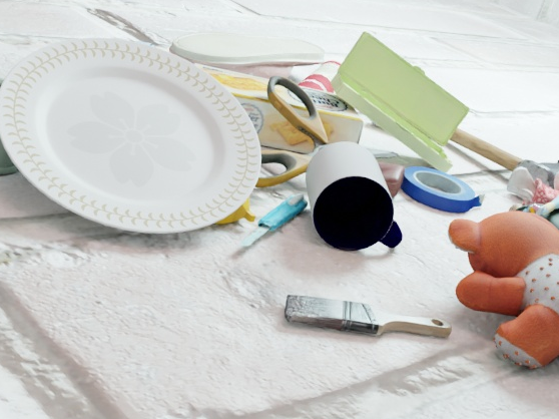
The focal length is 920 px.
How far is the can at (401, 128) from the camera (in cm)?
131.4
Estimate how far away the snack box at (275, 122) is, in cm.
113.8
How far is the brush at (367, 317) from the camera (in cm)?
75.6
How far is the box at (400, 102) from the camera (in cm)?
120.4
